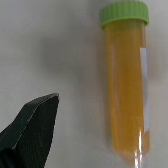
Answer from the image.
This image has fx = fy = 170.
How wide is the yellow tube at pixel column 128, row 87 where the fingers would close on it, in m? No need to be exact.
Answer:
It's about 0.03 m across.
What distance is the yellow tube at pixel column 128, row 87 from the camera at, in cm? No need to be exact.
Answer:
11 cm or so.
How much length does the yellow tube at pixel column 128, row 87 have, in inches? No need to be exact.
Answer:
Looks like 4 in.
